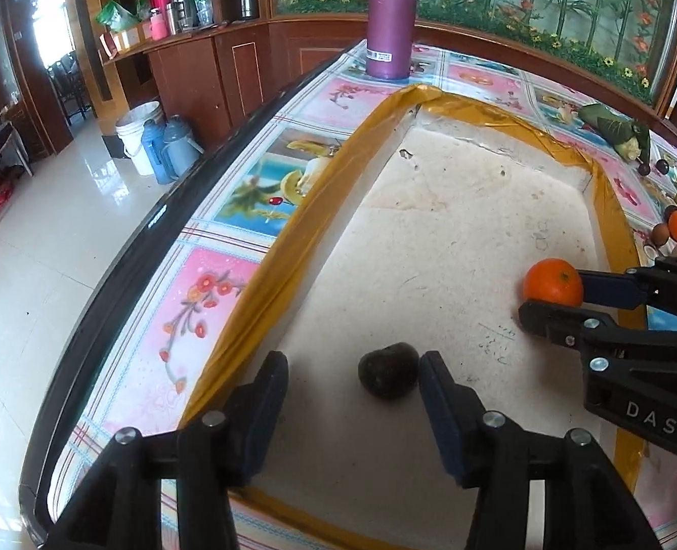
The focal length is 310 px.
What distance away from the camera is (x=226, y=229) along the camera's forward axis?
0.19 m

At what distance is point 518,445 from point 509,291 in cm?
12.1

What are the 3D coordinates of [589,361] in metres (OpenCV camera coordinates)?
(0.086, 0.030, 0.078)

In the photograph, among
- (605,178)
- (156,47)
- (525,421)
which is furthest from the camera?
(156,47)

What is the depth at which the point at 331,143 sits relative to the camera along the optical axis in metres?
0.25

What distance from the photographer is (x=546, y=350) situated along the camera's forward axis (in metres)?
0.14

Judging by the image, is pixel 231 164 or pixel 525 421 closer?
pixel 525 421

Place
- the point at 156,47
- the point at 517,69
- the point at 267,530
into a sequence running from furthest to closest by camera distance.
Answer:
the point at 156,47 → the point at 517,69 → the point at 267,530

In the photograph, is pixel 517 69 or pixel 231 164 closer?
pixel 231 164

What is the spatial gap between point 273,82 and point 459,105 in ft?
4.29

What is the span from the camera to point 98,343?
0.470ft

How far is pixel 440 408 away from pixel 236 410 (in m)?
0.06

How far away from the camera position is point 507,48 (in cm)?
81.2

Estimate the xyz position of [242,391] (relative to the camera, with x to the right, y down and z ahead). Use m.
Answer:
(-0.030, 0.036, 0.090)

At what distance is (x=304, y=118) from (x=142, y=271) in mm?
202

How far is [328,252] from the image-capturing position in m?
0.17

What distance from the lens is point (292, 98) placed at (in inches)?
11.56

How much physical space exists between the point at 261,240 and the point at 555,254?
7.81 inches

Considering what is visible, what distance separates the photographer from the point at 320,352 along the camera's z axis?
0.470 feet

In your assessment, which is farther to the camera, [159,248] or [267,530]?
[159,248]

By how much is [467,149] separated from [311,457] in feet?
0.84

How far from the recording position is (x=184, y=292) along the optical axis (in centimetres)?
16.6

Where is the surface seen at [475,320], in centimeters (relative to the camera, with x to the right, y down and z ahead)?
(7.2, 2.4, 15.2)
